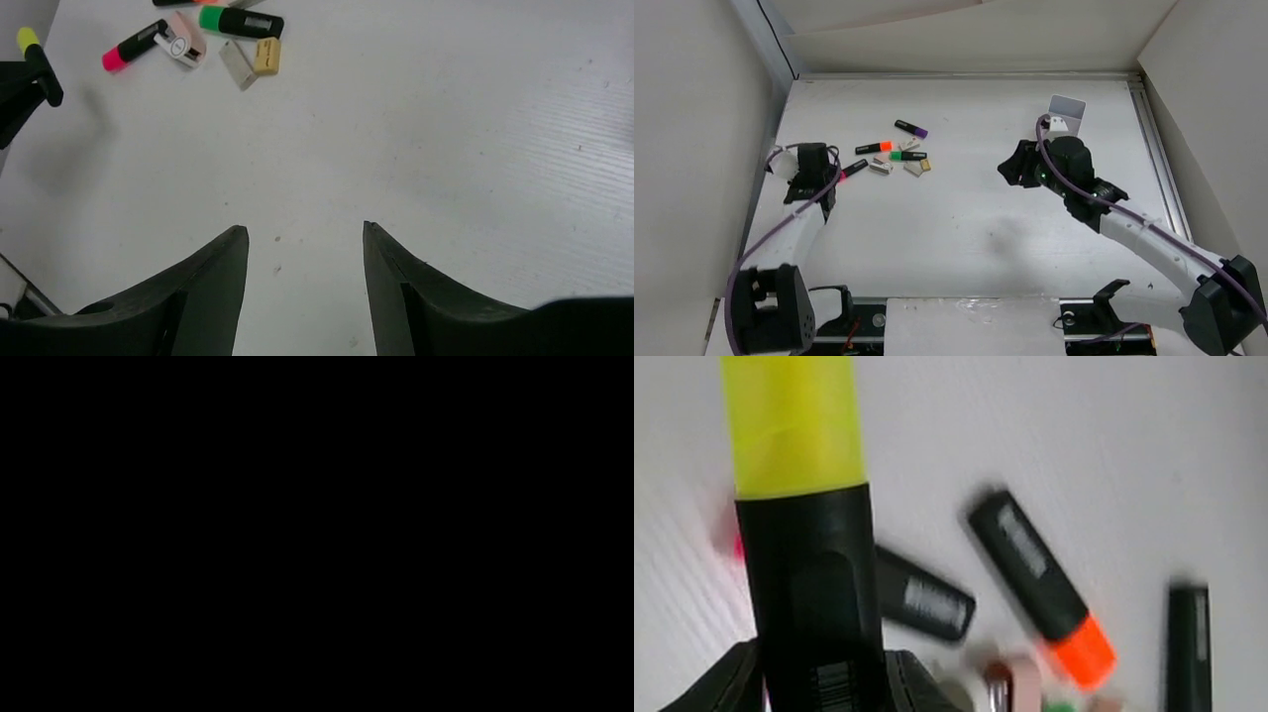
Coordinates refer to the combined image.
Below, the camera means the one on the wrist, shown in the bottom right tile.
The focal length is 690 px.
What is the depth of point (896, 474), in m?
0.27
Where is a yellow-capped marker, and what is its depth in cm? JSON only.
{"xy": [798, 506], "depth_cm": 13.1}
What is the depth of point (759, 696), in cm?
12.7
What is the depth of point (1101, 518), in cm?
33.4
